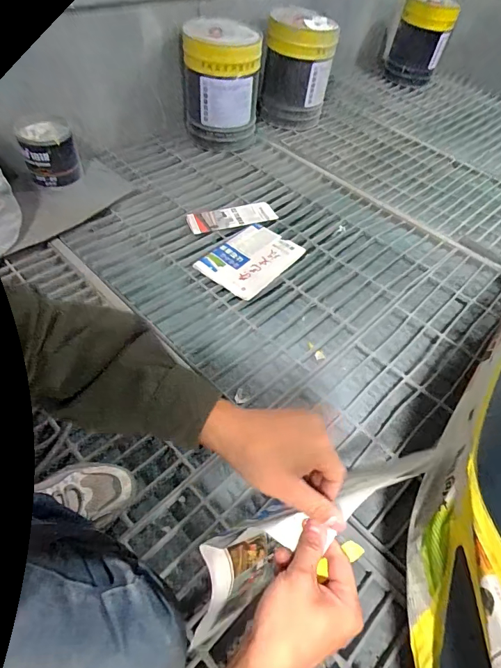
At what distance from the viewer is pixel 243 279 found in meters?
1.067

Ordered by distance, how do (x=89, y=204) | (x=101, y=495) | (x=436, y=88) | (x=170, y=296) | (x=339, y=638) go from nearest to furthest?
(x=339, y=638), (x=101, y=495), (x=170, y=296), (x=89, y=204), (x=436, y=88)

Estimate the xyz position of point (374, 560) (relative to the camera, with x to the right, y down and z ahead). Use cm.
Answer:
(20.6, 37.8, 66.3)

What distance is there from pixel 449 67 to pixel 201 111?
1465 millimetres

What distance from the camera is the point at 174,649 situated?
30.9cm

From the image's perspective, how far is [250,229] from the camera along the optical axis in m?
1.192

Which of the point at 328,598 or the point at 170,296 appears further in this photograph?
the point at 170,296

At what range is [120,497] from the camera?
2.080 feet

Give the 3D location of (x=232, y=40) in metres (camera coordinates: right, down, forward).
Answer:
(-0.055, -0.908, 1.227)

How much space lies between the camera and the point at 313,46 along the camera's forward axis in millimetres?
1374

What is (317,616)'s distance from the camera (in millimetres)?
301

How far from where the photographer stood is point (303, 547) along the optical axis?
1.111 ft

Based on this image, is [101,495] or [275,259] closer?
[101,495]

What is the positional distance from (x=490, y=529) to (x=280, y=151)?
4.854ft

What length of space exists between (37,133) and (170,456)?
88.5cm

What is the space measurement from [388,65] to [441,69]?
0.897 ft

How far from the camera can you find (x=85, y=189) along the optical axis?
45.60 inches

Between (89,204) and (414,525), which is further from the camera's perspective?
(89,204)

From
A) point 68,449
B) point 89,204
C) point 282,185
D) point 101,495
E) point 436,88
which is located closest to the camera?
point 101,495

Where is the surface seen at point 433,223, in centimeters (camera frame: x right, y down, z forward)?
(62.6, -37.9, 135.5)

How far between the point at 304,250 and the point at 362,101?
3.914ft

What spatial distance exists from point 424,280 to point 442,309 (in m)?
0.103

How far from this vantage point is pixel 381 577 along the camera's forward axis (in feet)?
2.149
